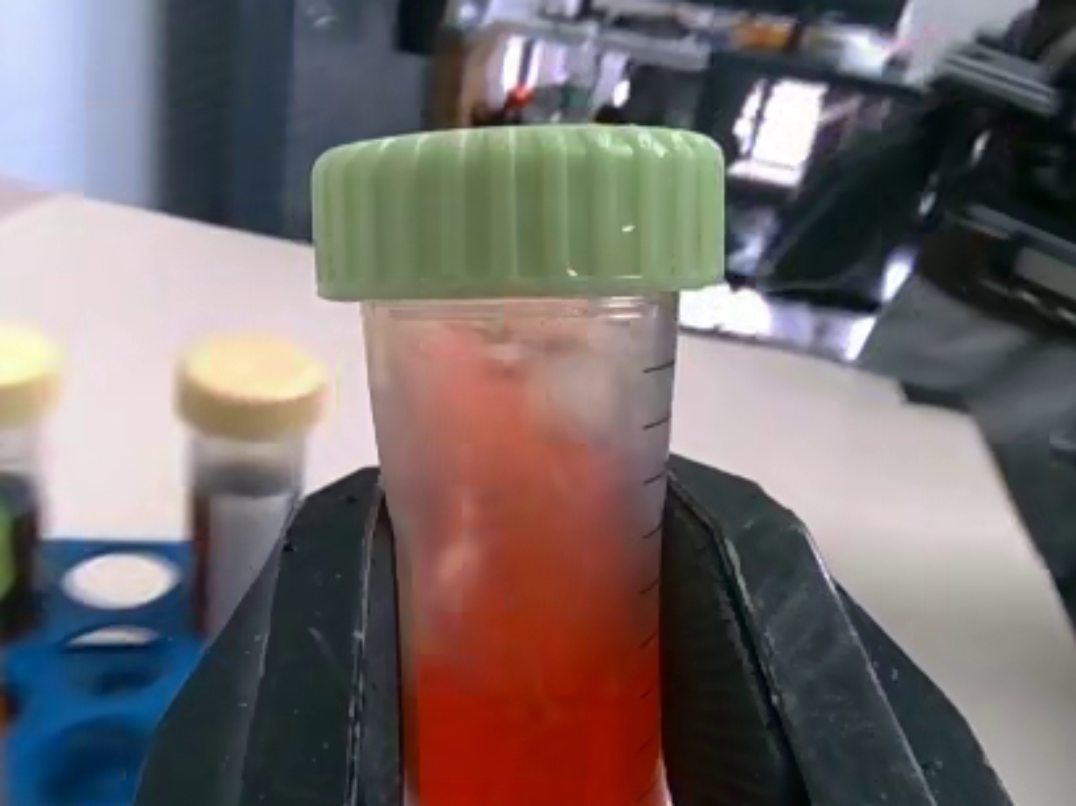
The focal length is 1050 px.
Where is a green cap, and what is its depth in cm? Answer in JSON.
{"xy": [510, 211], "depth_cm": 7.3}
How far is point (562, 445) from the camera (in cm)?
7.8
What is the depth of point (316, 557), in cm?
7.8
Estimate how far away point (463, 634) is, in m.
0.082
